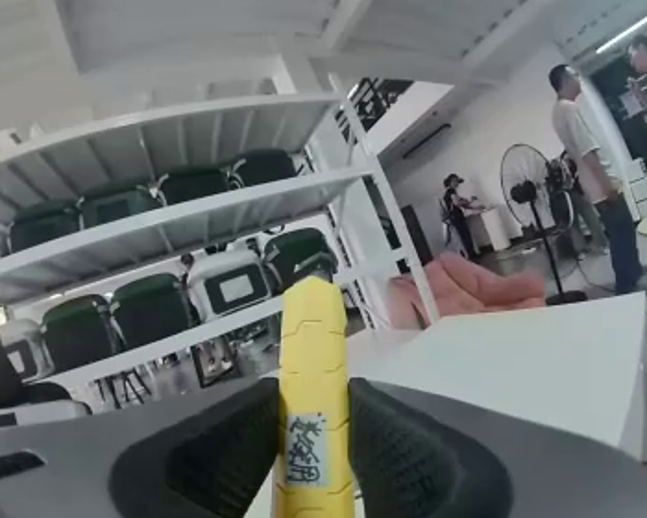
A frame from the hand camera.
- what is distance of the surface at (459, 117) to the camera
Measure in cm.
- 461.2 cm
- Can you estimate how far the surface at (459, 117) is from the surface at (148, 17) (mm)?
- 5110 mm
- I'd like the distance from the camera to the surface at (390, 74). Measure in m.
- 2.726 m
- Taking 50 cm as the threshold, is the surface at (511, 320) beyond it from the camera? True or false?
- True
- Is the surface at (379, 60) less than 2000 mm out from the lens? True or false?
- False
